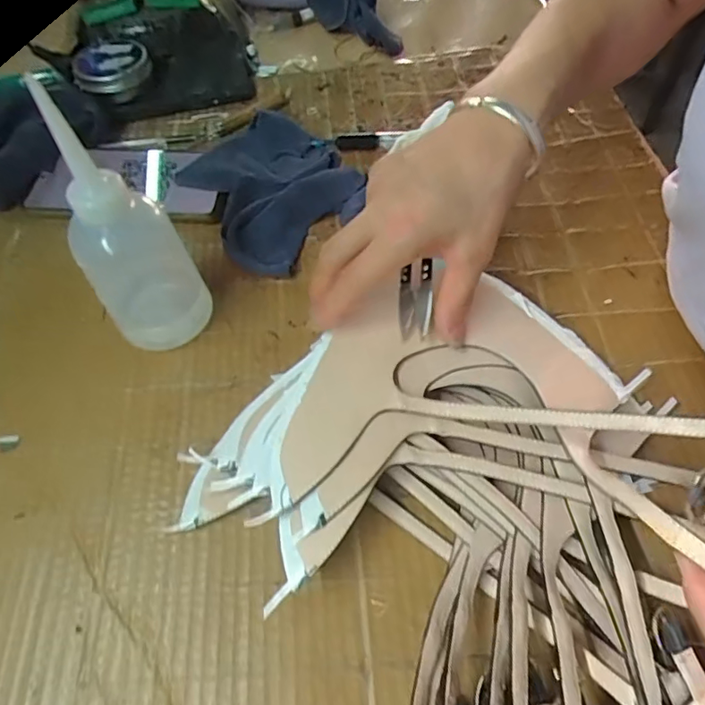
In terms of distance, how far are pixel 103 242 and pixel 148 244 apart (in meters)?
0.024

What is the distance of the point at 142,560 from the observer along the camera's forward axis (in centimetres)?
29.1

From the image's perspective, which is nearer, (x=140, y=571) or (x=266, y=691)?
(x=266, y=691)

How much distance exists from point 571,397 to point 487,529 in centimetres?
9.5

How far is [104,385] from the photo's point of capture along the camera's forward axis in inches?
14.00

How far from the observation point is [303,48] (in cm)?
58.5

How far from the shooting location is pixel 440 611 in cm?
25.9

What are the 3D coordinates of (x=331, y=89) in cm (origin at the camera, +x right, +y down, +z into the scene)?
(-2.0, -25.1, 50.2)

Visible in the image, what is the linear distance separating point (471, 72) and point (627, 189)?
19.8cm

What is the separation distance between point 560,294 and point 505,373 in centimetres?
9.5

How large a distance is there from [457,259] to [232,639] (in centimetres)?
23.4

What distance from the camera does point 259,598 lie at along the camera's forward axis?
0.280 metres

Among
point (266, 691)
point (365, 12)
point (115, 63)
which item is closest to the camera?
point (266, 691)

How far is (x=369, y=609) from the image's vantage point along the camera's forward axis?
27.6 cm

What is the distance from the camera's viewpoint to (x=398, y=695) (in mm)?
254

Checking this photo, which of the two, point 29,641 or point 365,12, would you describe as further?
point 365,12

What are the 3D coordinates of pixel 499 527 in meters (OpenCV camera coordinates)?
(0.078, 0.093, 0.279)

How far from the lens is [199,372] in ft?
1.155

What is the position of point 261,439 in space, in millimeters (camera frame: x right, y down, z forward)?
(-53, 51, 309)

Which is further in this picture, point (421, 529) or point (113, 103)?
point (113, 103)

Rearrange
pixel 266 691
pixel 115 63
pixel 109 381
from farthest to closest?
pixel 115 63
pixel 109 381
pixel 266 691

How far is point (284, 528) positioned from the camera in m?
0.268

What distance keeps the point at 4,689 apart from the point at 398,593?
0.659 ft
